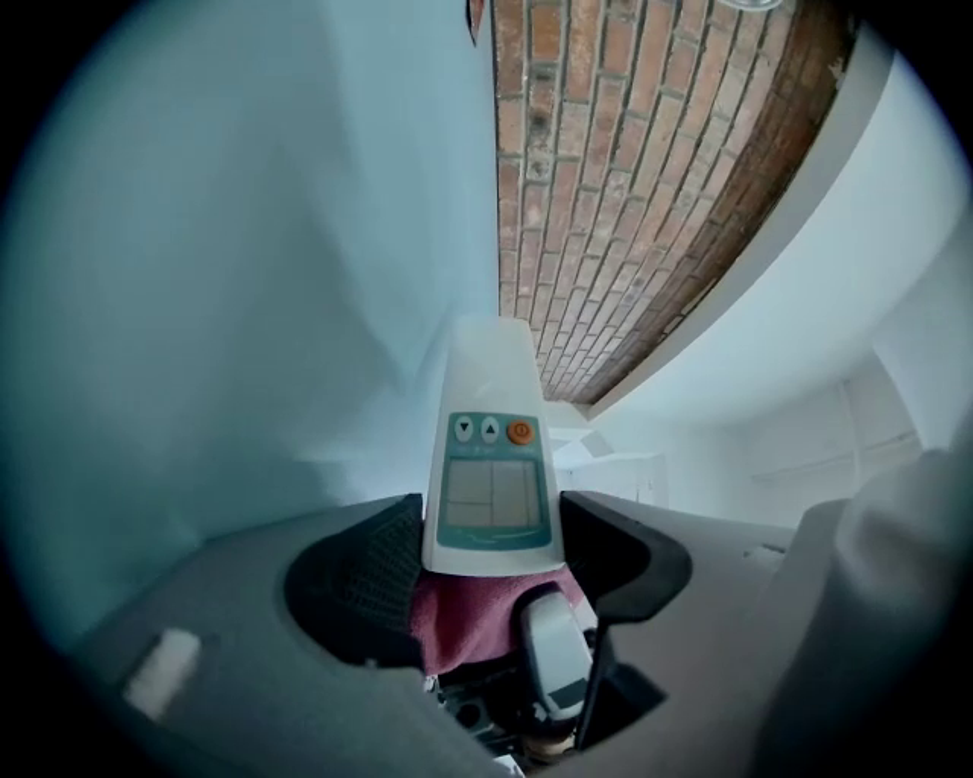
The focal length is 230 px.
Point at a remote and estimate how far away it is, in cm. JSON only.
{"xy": [490, 458], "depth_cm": 9.4}
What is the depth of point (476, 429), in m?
0.098
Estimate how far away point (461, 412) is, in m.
0.102
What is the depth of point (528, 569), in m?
0.071
